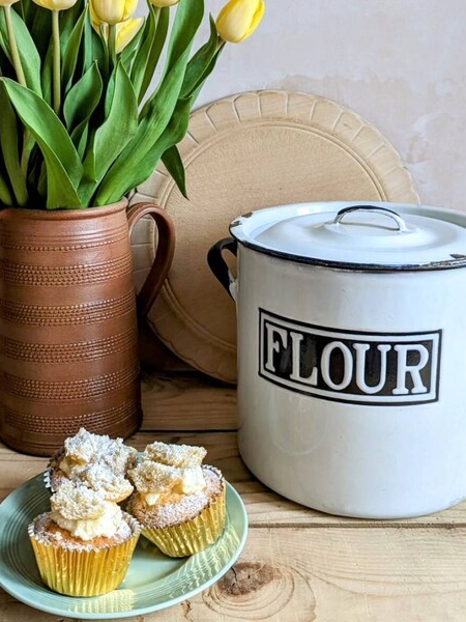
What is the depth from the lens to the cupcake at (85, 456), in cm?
60.6
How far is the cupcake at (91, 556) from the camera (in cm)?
53.3
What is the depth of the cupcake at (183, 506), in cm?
57.7
